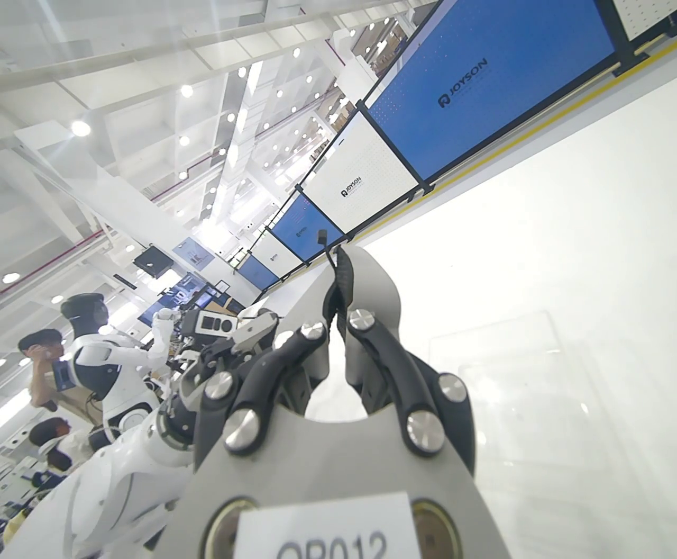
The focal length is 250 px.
The spot at pixel (142,66) appears at a camera distance of 4.97 m.
Measured point to point, the spot at pixel (571,468) and the spot at pixel (275,69) are 9.35 m apart.
distance from the spot at pixel (142,66) to the spot at pixel (194,118) is roughly 1.43 m
From the spot at pixel (423,147) to the spot at pixel (444,168) it is 0.28 m.
Of the two, the spot at pixel (444,168) and the spot at pixel (275,69), the one nearest the camera is the spot at pixel (444,168).
